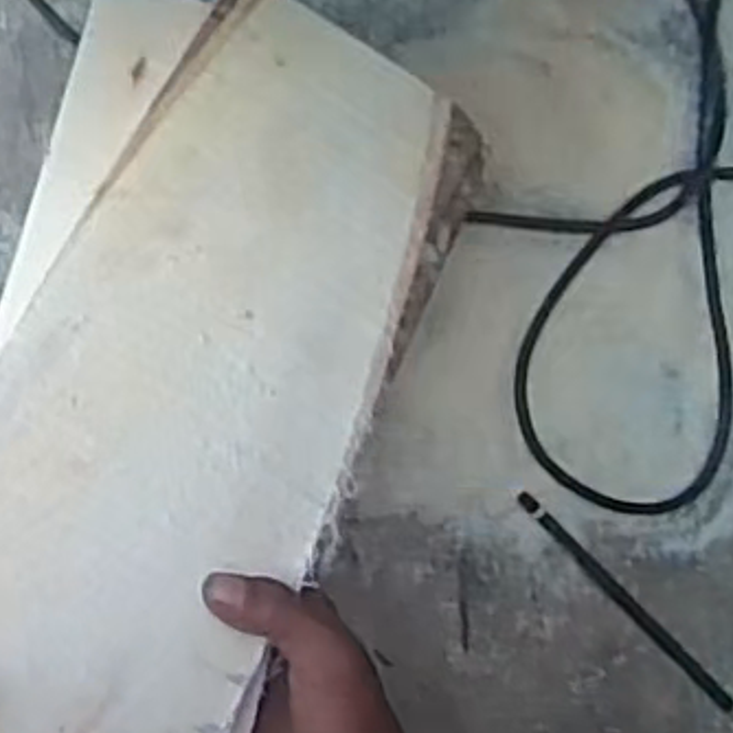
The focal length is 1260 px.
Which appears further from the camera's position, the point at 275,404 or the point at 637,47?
the point at 637,47

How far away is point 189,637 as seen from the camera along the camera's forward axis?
490 millimetres

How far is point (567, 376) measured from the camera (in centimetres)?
67.6

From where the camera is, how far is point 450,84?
669 millimetres

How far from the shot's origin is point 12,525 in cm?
47.8

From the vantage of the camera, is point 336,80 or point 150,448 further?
point 336,80

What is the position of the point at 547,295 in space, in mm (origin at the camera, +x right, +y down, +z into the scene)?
(93, -36, 675)

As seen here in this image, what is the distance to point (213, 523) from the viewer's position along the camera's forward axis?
19.83 inches

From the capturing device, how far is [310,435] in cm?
52.5

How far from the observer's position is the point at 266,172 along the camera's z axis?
1.775ft

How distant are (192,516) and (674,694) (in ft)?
1.029

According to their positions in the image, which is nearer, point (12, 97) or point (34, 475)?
point (34, 475)

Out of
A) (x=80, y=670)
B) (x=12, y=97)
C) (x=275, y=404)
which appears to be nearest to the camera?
(x=80, y=670)

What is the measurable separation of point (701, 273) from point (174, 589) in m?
0.336

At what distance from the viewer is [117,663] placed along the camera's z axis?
481 mm

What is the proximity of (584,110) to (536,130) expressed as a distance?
1.05 inches

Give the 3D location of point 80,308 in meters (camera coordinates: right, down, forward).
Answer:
(-0.116, -0.024, 0.503)

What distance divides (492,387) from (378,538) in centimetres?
9.9

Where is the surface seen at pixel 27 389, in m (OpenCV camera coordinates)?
(-0.135, 0.009, 0.491)

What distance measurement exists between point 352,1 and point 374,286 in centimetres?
20.2

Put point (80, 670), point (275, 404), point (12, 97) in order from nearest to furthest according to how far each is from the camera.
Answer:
point (80, 670), point (275, 404), point (12, 97)

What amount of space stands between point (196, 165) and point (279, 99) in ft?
0.161

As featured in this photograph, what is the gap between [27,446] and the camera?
19.13 inches
